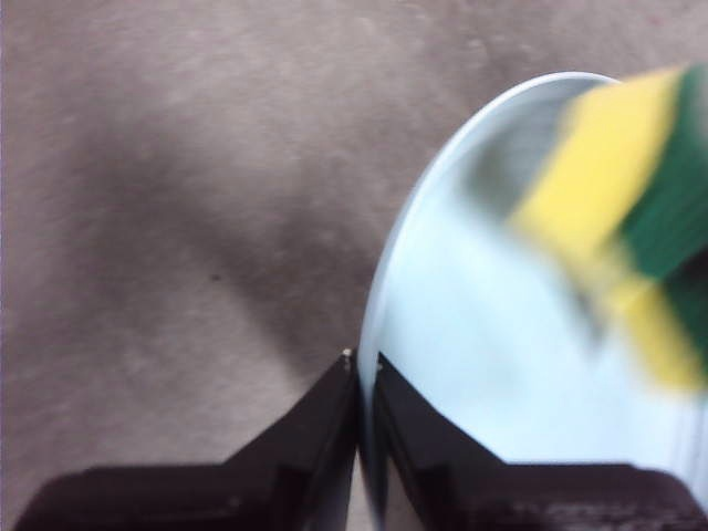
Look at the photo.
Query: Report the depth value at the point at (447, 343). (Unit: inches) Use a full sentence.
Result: In this image, the depth of the point at (447, 343) is roughly 6.3 inches.
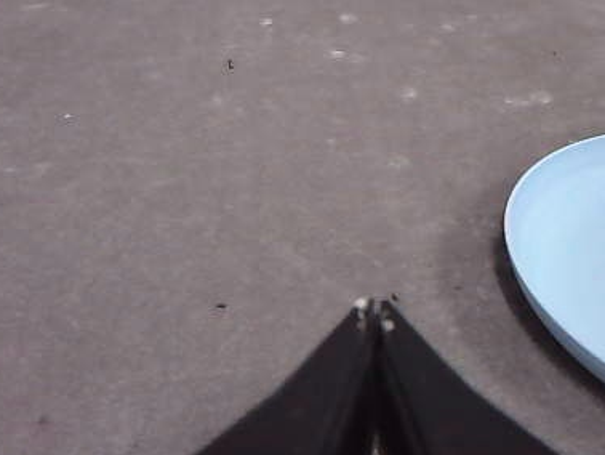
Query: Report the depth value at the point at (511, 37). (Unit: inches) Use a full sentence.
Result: In this image, the depth of the point at (511, 37) is roughly 21.4 inches.
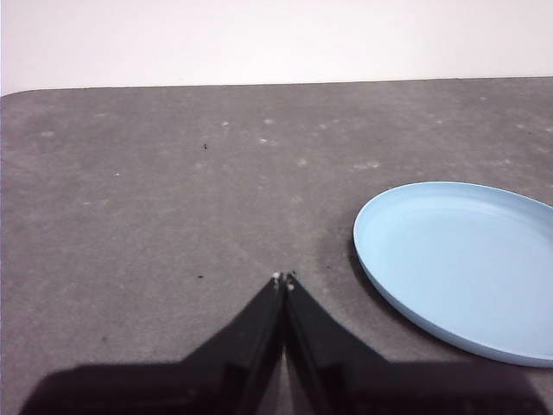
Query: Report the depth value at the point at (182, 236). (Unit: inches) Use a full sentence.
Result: In this image, the depth of the point at (182, 236) is roughly 13.7 inches.
